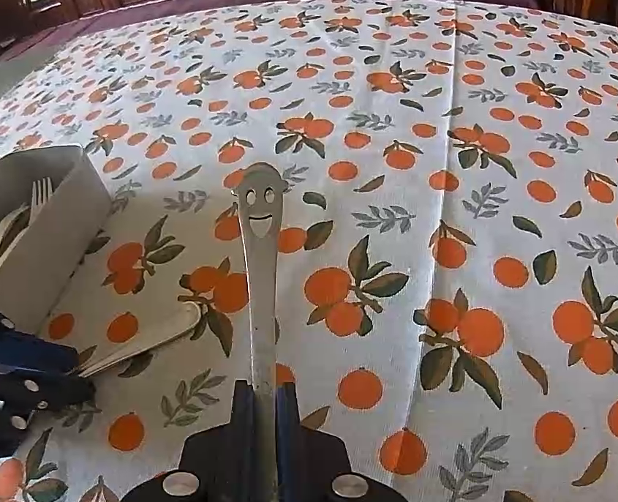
spatial distance the smiley-handled spoon at (x=259, y=261) to point (x=398, y=500): 8.0 cm
the smiley-handled spoon at (x=259, y=261) z distance from camera: 13.3 cm
3D distance between point (x=284, y=291) and point (x=104, y=1): 162.3 cm
depth reading for point (x=284, y=291): 25.1 cm
estimated 3D distance, point (x=326, y=197) to point (x=263, y=407): 19.9 cm
estimated depth of point (x=326, y=197): 29.7 cm
